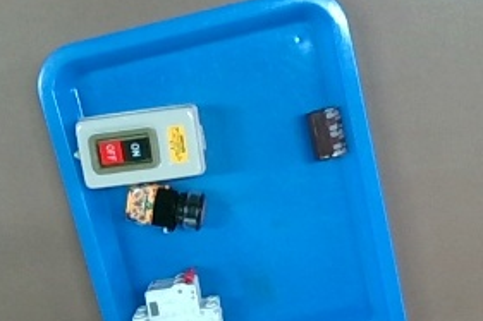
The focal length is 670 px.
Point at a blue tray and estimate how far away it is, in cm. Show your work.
Position in the image: (291, 248)
Edge pixels: (79, 237), (374, 165)
Size in the image = √((374 - 79)² + (237 - 165)²) = 304 px
Actual size ≈ 26.3 cm
Depth = focal length × actual size / size in the image = 670 × 26.3 / 304 = 58.0 cm
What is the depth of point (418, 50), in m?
0.576
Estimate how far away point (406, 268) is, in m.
0.617
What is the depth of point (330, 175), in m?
0.598
